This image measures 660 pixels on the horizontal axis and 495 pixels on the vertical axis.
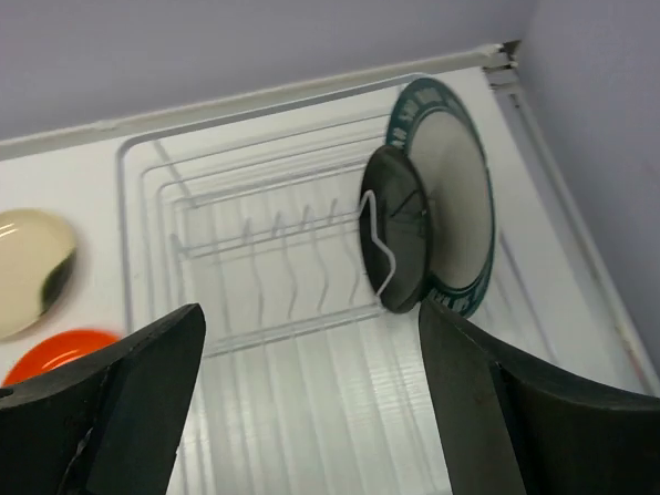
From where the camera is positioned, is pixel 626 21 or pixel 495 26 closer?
pixel 626 21

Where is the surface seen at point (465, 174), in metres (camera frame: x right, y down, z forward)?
(0.100, -0.054, 0.323)

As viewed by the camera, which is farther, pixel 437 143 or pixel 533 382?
pixel 437 143

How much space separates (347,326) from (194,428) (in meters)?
0.173

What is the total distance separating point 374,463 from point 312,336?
5.05 inches

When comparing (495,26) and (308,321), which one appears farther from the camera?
(495,26)

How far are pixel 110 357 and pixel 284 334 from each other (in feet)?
1.135

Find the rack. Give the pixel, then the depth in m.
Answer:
(261,277), 0.460 m

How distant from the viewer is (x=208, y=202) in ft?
1.636

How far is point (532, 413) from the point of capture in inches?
2.68

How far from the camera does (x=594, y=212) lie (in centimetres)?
47.8

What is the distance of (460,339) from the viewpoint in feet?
0.346

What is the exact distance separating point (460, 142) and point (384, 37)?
10.82 inches

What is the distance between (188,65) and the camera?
1.678 feet

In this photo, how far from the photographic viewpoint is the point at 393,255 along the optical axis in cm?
37.3

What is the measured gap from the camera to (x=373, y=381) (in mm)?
413

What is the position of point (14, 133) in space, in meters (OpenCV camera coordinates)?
(-0.398, -0.144, 0.545)

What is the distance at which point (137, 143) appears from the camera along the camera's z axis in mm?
539
